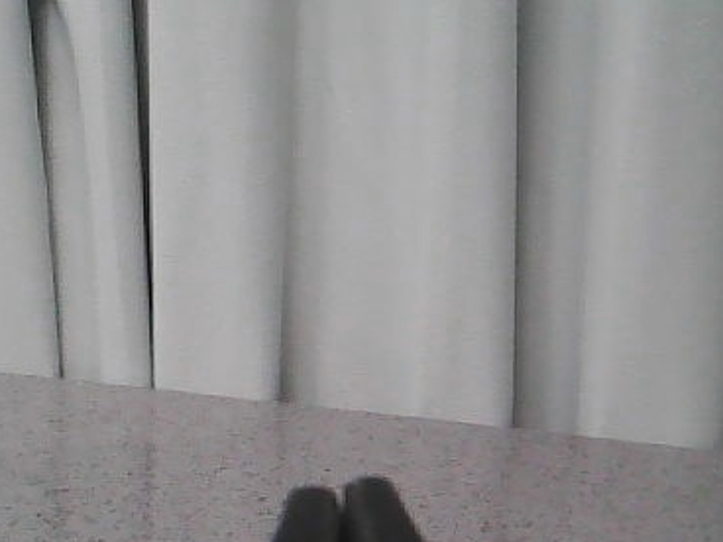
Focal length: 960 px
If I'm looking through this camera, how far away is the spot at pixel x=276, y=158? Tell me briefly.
The spot at pixel x=276, y=158 sits 67.2 cm from the camera.
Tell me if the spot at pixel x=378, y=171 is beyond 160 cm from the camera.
No
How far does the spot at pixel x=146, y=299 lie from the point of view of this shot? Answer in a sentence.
The distance from the camera to the spot at pixel x=146, y=299 comes out to 70.2 cm.
